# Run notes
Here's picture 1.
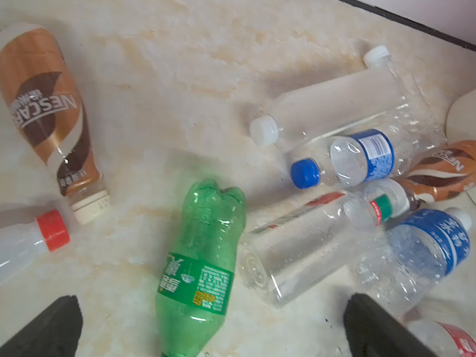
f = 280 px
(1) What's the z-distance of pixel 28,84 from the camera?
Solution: About 20 cm
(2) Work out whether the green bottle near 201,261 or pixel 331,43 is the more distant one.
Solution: Pixel 331,43
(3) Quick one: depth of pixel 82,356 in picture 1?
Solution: About 24 cm
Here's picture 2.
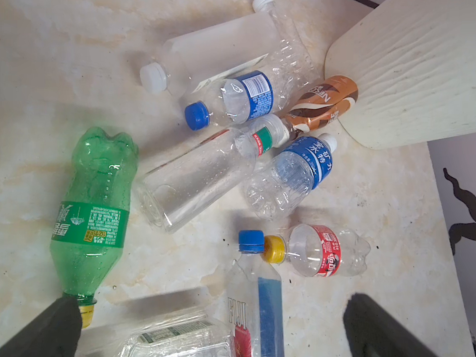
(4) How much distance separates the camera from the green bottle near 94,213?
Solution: About 23 cm
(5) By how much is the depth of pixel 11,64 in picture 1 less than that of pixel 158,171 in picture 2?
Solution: 8 cm
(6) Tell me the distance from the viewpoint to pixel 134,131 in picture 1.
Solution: About 29 cm
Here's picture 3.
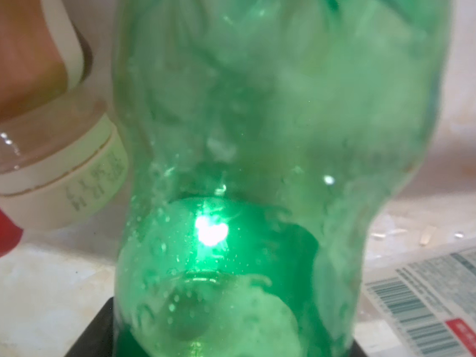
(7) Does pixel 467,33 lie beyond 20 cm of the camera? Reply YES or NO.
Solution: NO
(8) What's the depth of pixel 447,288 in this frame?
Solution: About 11 cm
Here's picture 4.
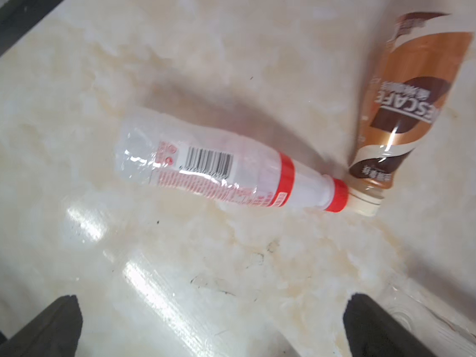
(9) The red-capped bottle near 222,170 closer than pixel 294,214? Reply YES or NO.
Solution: YES
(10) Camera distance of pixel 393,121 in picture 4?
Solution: About 25 cm
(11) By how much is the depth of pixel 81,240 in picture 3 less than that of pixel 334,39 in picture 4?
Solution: 18 cm
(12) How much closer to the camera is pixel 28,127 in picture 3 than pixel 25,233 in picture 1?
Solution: 16 cm
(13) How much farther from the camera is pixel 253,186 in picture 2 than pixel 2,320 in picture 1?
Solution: 17 cm
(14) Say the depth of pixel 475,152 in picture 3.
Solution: About 13 cm
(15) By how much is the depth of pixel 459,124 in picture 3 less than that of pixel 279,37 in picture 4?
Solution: 15 cm
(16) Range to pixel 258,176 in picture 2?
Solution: About 39 cm
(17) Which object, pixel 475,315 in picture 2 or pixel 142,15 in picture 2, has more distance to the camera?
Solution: Pixel 475,315 in picture 2
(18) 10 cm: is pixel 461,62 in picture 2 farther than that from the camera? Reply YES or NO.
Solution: YES
